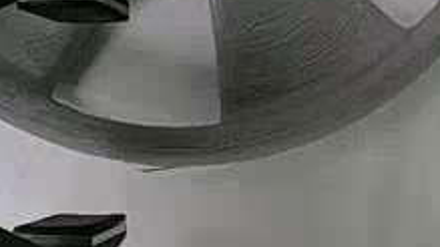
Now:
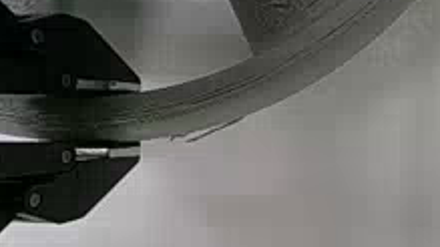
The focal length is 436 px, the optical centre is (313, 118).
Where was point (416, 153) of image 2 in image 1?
[383, 206]
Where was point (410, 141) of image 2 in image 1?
[378, 194]
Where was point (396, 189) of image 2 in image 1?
[362, 238]
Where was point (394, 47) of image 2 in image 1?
hidden
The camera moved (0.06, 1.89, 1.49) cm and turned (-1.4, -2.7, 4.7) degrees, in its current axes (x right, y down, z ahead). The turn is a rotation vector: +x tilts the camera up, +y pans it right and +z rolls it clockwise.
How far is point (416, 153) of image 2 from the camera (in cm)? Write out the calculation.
Same point in image 1: (383, 206)
Lens distortion: small
Corrected for the turn = (383, 206) rotated by (1.4, 2.7, -4.7) degrees = (410, 189)
Disparity in y = 189 − 153 = 36 px
Pixels from centre = 189 − 118 = 71 px
Depth = (focal length × move down − pixels from centre × move ahead) / disparity = (436 × 1.89 − 71 × 1.49) / 36 = (824.04 − 105.79) / 36 = 718.25 / 36 = 20.0 cm
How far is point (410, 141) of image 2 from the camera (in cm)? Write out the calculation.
Same point in image 1: (378, 194)
Lens distortion: small
Corrected for the turn = (378, 194) rotated by (1.4, 2.7, -4.7) degrees = (404, 177)
Disparity in y = 177 − 141 = 36 px
Pixels from centre = 177 − 118 = 59 px
Depth = (focal length × move down − pixels from centre × move ahead) / disparity = (436 × 1.89 − 59 × 1.49) / 36 = (824.04 − 87.91) / 36 = 736.13 / 36 = 20.4 cm
